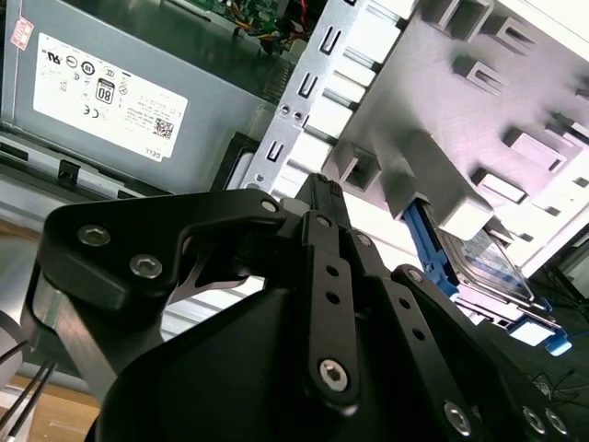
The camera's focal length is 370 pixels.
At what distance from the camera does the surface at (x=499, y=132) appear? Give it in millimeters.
348 mm
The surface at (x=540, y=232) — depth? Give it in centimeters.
41.5 cm
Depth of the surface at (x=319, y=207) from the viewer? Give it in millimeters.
135 mm
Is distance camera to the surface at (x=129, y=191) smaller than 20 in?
yes
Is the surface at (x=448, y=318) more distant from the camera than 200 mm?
no
